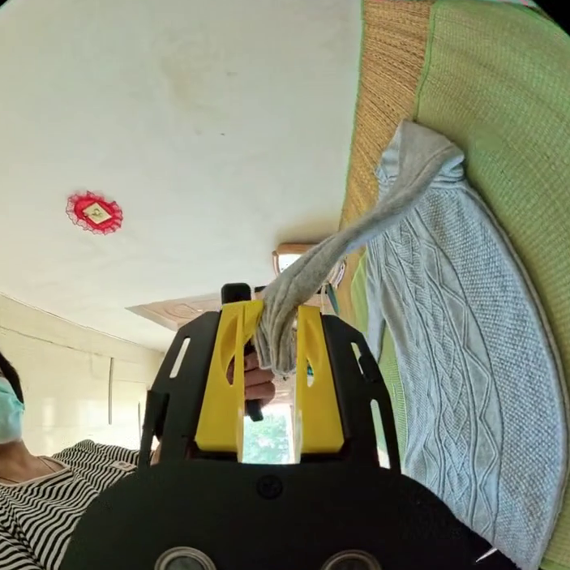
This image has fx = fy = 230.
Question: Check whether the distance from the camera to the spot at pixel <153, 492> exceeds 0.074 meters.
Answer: No.

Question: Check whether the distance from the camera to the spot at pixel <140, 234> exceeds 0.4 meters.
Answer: Yes.

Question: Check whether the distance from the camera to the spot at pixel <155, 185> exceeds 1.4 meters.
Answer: No.

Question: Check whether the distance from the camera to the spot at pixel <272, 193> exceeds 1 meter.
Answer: No.

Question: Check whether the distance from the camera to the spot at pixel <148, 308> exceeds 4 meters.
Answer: No.

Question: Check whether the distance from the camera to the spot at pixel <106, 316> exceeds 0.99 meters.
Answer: Yes.

